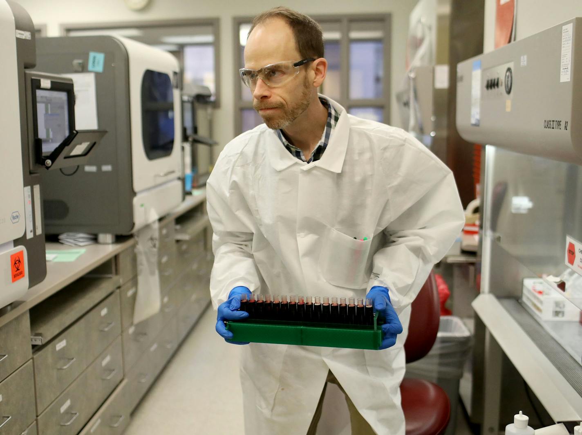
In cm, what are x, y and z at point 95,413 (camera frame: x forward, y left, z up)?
(213, 72, -72)

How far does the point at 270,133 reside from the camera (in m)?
1.54

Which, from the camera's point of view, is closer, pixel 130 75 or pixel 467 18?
pixel 130 75

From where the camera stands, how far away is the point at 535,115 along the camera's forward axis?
129 centimetres

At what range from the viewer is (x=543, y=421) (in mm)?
2127

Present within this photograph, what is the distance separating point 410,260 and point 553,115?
473 mm

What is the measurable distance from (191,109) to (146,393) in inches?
79.9

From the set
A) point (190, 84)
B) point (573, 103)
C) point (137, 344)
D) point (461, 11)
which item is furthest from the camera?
point (190, 84)

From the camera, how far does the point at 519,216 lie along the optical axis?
191 centimetres

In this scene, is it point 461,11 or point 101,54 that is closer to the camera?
point 101,54

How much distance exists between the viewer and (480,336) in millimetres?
2188

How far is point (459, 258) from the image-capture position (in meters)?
2.50

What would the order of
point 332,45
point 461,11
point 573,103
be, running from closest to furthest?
point 573,103, point 461,11, point 332,45

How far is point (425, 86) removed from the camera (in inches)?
123

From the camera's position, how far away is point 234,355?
130 inches

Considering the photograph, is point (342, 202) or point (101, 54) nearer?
point (342, 202)

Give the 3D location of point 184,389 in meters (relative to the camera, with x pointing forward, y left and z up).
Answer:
(2.88, 0.53, -0.86)

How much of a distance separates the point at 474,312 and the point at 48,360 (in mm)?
1635

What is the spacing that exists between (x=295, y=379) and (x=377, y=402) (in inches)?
8.6

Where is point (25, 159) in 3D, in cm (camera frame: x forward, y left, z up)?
(157, 72, 16)

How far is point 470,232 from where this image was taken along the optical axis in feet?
8.90

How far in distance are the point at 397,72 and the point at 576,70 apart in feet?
12.8

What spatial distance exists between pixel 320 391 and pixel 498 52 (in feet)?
3.36
